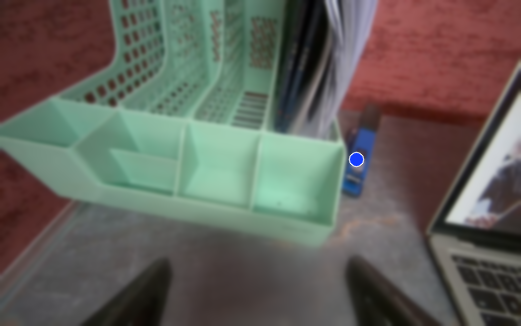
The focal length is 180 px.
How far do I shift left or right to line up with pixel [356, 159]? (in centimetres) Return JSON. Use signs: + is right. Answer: {"right_cm": 13.0}
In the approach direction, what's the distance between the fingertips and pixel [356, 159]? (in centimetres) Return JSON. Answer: {"answer_cm": 15.6}
